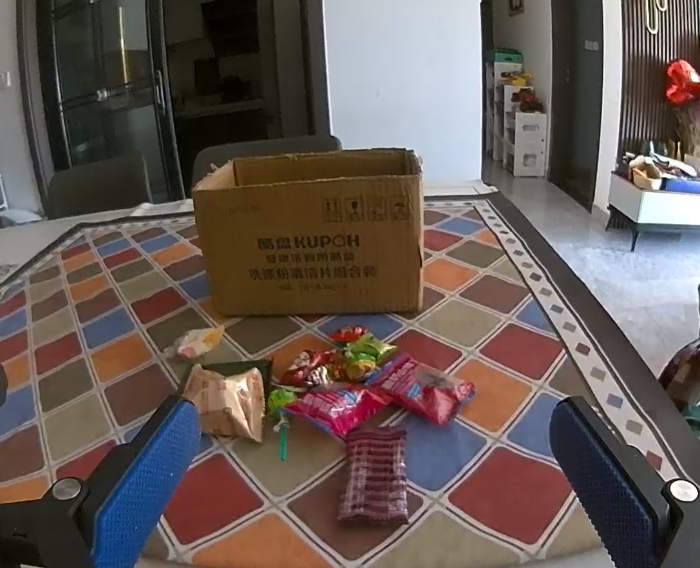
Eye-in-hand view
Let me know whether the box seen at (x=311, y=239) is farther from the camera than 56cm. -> no
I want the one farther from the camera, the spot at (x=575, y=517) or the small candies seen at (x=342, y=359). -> the small candies seen at (x=342, y=359)
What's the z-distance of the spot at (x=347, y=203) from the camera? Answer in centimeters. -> 39.9cm
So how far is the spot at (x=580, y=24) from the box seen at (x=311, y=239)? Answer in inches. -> 135.8in
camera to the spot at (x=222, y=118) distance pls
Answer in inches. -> 126.1in
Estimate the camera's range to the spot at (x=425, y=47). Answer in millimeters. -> 1411mm
